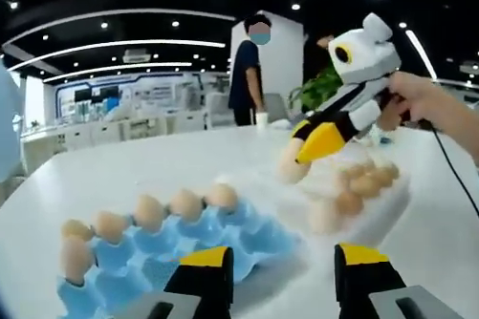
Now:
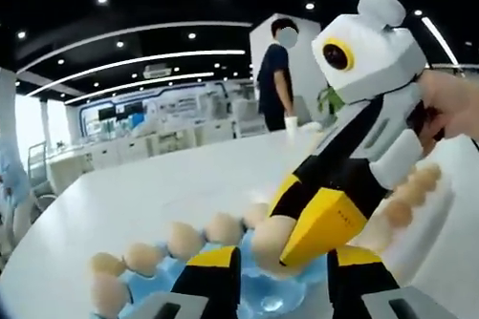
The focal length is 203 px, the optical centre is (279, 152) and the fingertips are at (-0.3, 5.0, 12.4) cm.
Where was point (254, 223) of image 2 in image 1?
[213, 200]
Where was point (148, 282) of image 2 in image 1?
[114, 248]
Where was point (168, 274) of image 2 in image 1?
[133, 241]
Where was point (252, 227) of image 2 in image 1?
[211, 204]
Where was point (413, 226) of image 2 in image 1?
[365, 216]
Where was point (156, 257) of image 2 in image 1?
[122, 225]
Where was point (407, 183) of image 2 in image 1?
[363, 177]
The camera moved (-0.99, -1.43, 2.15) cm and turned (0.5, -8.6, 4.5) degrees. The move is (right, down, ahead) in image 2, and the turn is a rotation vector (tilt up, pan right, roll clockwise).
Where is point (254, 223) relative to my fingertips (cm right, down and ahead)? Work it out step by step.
In image 1: (213, 200)
Lens distortion: small
Corrected for the turn = (213, 200) rotated by (-0.5, 8.6, -4.5) degrees = (249, 204)
Disparity in y = 204 − 223 = -19 px
Pixels from centre = 204 − 152 = 52 px
Depth = (focal length × move down − pixels from centre × move ahead) ÷ disparity = (203 × (-1.43) − 52 × 2.15) ÷ (-19) = (-290.29 − 111.8) ÷ (-19) = -402.09 ÷ (-19) = 21.2 cm
Right of the camera ≈ -2.7 cm
Down from the camera ≈ 7.8 cm
From the fingertips = (right, down, depth) − fingertips = (-2.7, 7.8, 21.2) − (-0.3, 5.0, 12.4) = (-2.4, 2.8, 8.8) cm
Between the fingers? no
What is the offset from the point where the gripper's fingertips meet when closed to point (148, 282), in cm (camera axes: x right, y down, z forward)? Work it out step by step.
In image 1: (114, 248)
Lens distortion: too large to triangulate
Depth by eye ≈ 13.2 cm
Right of the camera ≈ -12.3 cm
Down from the camera ≈ 12.3 cm
From the fingertips = (right, down, depth) − fingertips = (-12.3, 12.3, 13.2) − (-0.3, 5.0, 12.4) = (-12.0, 7.3, 0.8) cm
Between the fingers? no
